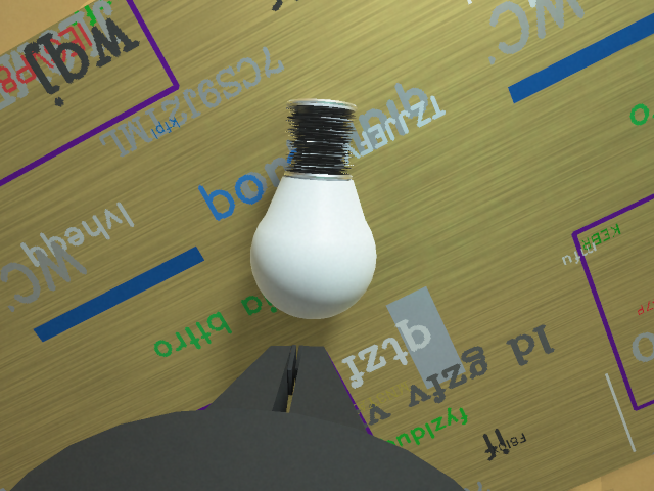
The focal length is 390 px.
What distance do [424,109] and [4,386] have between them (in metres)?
0.230

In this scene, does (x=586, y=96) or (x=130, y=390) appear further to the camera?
(x=130, y=390)

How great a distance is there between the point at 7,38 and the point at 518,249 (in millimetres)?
230

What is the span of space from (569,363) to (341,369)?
11.2 cm

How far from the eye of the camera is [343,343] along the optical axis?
186 millimetres

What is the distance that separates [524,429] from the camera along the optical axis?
0.658 ft

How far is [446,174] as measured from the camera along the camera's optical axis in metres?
0.170

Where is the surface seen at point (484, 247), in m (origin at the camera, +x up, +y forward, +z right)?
(-0.001, 0.178, 0.071)

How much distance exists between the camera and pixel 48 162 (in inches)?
6.43

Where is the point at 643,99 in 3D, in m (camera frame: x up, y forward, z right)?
(0.061, 0.165, 0.133)

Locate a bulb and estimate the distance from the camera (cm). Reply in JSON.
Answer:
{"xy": [315, 221], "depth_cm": 13.0}

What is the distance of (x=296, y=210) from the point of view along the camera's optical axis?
0.431 feet

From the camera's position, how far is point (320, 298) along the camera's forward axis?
13.2 centimetres

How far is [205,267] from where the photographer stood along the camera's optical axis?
176mm

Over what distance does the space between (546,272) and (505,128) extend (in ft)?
0.226

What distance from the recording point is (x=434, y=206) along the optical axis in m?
0.173
